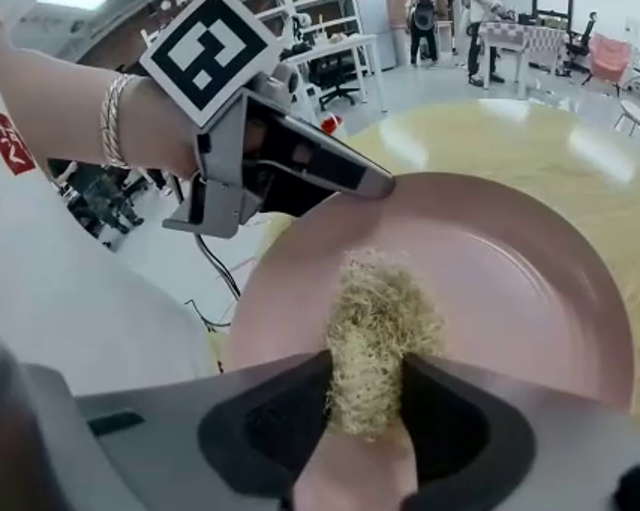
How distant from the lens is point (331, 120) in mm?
1676

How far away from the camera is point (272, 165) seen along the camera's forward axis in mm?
166

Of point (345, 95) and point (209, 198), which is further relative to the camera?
point (345, 95)

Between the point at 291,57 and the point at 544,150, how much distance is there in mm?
2100

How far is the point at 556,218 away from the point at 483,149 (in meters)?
0.15

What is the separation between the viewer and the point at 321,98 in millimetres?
2671

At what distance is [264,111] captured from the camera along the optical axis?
124mm

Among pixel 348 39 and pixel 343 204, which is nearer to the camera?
pixel 343 204

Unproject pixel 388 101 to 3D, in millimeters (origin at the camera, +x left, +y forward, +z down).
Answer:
(-755, 2257, -1853)

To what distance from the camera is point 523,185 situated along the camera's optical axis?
157mm

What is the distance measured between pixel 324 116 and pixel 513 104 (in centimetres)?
265.4

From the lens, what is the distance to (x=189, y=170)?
14.4cm

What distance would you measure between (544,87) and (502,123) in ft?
11.52

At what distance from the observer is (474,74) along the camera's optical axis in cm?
187.5

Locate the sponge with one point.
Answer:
[373,319]

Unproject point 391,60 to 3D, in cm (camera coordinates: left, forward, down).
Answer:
(-112.5, 307.5, -349.8)

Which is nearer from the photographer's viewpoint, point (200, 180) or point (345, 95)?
point (200, 180)

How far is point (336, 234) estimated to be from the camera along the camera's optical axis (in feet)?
0.63
